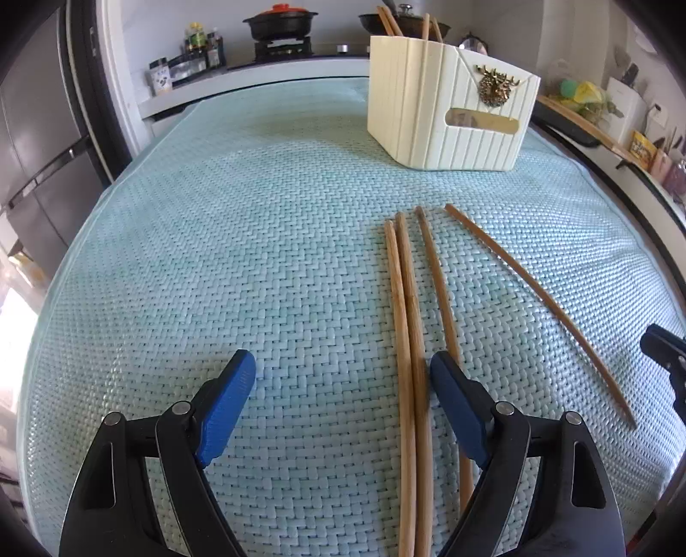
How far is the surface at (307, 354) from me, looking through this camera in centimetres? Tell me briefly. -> Depth: 12 cm.
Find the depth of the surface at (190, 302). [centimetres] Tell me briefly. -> About 14 cm.
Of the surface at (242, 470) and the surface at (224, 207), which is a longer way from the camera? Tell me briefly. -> The surface at (224, 207) is farther.
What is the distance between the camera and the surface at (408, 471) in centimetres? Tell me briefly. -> 9 cm.
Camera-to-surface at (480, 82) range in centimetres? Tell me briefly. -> Approximately 15 cm.
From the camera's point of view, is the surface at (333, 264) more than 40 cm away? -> no
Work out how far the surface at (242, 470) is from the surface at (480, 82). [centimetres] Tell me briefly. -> roughly 31 cm
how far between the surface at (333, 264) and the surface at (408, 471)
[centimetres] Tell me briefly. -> Roughly 12 cm in a straight line.
